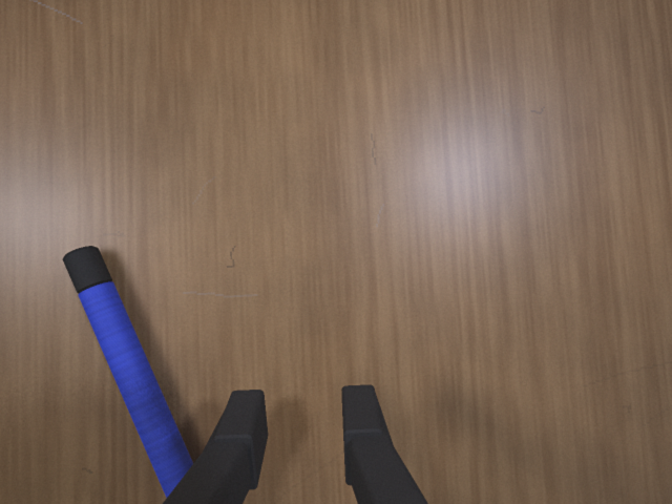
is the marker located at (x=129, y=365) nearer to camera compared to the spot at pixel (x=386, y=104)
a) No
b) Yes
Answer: b)
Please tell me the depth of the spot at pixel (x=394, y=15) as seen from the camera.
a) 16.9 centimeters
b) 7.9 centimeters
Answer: a)
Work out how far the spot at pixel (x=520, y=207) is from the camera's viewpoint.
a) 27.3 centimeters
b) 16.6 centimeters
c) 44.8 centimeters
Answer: b)
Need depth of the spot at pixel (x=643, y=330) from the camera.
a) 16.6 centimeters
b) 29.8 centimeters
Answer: a)
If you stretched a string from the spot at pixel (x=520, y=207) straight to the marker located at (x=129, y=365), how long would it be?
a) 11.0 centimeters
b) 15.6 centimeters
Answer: b)
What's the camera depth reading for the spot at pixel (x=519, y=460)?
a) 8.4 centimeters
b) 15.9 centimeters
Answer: b)
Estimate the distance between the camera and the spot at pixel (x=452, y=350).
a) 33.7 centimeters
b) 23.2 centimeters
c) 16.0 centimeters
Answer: c)
